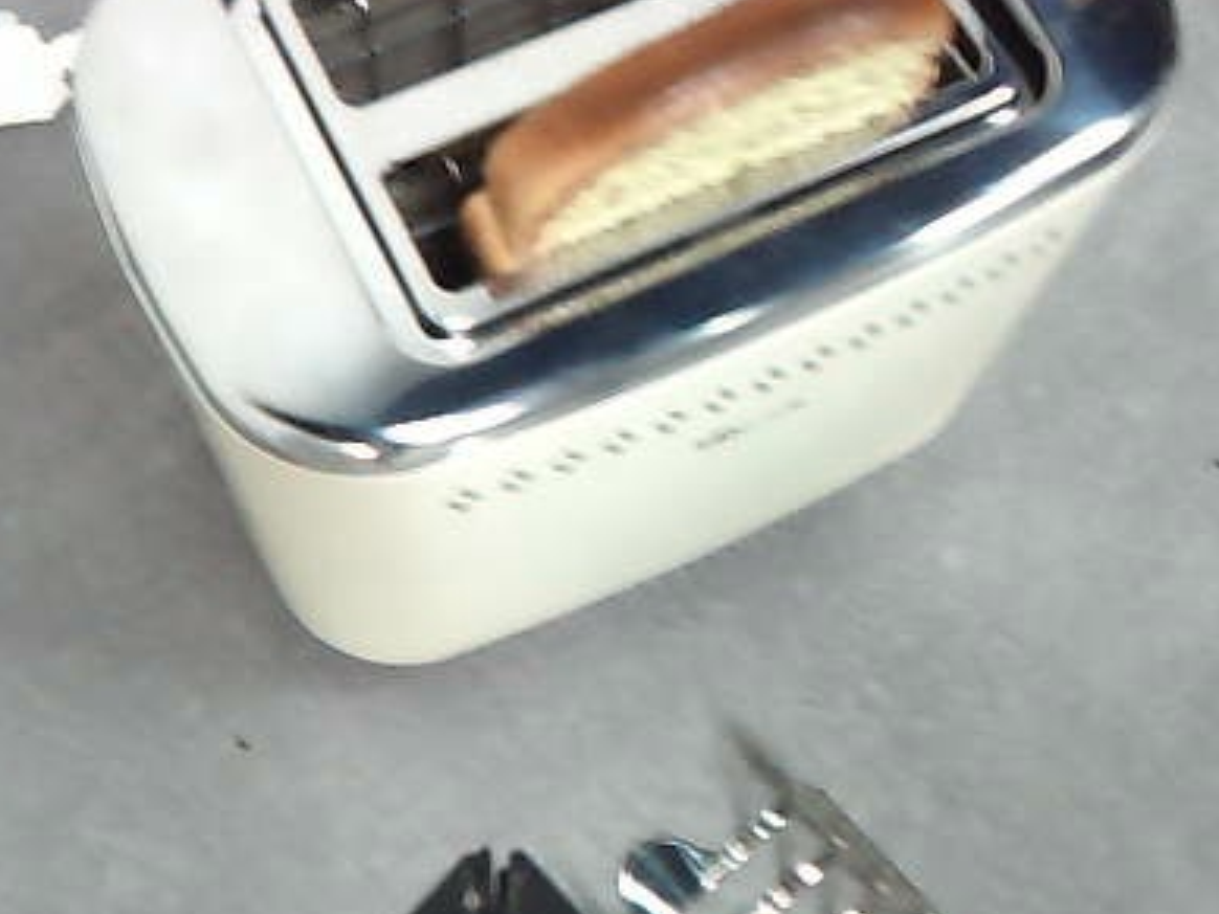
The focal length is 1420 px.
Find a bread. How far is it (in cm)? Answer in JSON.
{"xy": [809, 67], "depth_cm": 27.9}
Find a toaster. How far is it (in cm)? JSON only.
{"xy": [460, 460], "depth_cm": 31.1}
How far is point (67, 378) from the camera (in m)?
0.510
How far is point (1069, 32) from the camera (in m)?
0.336
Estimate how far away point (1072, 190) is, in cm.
33.7
